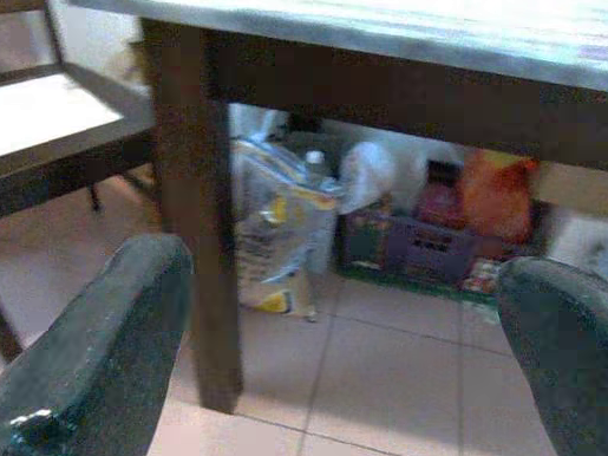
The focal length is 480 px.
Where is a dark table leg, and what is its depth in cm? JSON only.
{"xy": [193, 171], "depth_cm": 52.2}
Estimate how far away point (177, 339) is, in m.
0.097
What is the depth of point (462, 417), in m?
0.920
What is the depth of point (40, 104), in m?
0.858
